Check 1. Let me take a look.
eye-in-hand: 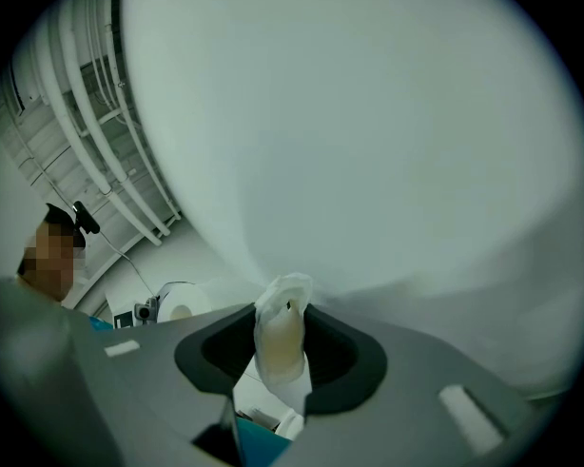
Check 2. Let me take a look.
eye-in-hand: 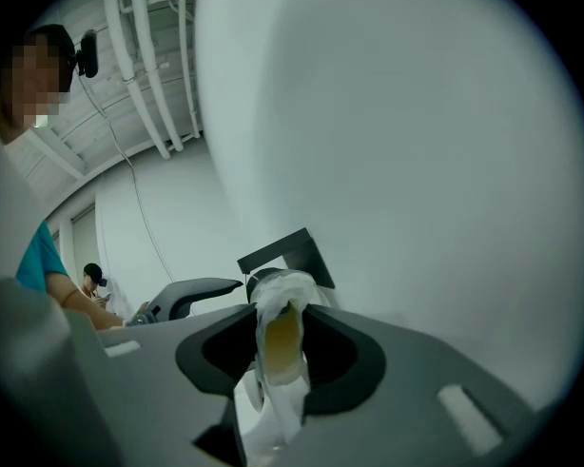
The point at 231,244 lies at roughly one hundred twenty-four centimetres from the camera.
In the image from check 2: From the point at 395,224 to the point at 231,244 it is one hundred thirty-one centimetres.
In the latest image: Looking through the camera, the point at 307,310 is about nine centimetres away.
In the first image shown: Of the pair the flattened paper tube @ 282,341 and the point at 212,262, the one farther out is the point at 212,262.
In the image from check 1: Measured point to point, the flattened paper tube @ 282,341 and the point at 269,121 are eighteen centimetres apart.
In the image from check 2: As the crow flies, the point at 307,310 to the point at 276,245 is ten centimetres.
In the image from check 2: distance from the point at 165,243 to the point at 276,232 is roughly one hundred thirty-one centimetres
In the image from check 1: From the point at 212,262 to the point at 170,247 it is fifty-nine centimetres.
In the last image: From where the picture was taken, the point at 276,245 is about eighteen centimetres away.
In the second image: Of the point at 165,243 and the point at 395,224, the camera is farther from the point at 165,243.
